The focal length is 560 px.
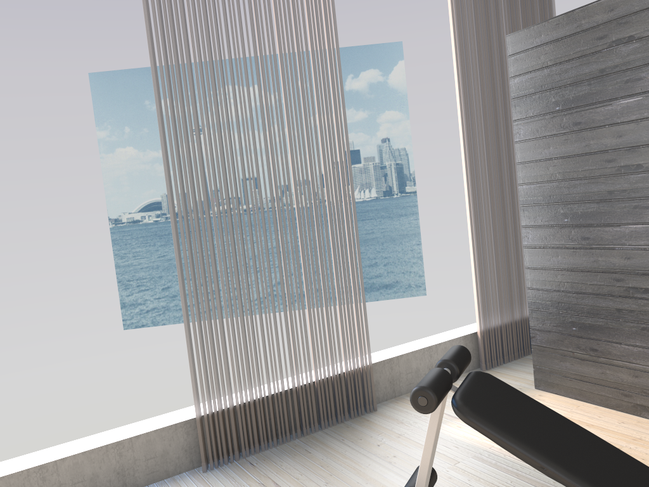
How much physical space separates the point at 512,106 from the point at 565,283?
1.08m

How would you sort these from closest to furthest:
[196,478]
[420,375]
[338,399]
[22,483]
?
[22,483]
[196,478]
[338,399]
[420,375]

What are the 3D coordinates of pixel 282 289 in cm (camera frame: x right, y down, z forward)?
(-23, 25, 306)

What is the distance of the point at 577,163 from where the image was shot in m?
3.03

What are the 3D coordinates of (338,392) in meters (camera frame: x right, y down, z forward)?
(0.08, 0.89, 3.35)

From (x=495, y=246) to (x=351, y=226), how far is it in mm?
1229

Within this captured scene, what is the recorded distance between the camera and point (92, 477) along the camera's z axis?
2.63 m

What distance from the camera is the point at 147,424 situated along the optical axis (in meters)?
2.86

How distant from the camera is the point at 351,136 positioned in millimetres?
32261

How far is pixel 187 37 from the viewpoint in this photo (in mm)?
2788

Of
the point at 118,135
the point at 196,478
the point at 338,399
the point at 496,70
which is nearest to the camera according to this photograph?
the point at 196,478

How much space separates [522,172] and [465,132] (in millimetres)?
615

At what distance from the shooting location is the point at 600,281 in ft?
9.88

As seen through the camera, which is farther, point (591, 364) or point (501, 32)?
point (501, 32)

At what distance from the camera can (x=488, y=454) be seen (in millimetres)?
2696

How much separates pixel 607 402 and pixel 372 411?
51.3 inches

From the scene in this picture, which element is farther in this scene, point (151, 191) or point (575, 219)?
point (151, 191)

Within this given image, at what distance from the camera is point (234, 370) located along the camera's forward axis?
2910mm

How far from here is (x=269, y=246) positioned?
32.6m

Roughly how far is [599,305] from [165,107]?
8.14 ft

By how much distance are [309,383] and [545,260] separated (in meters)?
1.55

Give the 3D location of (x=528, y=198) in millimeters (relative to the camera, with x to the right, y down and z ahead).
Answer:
(1210, -265, 3328)

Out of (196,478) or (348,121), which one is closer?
(196,478)
